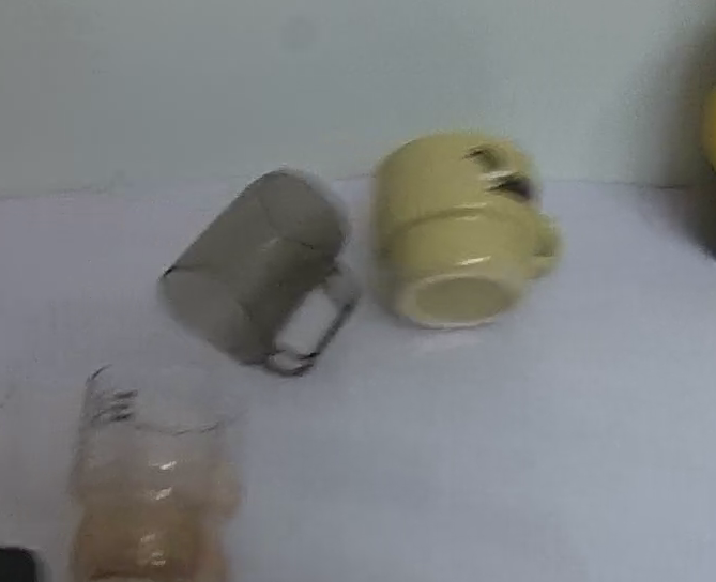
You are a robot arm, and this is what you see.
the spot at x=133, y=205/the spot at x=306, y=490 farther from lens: the spot at x=133, y=205
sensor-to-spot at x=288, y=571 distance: 14in
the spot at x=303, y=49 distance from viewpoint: 18in
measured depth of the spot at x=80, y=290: 20in
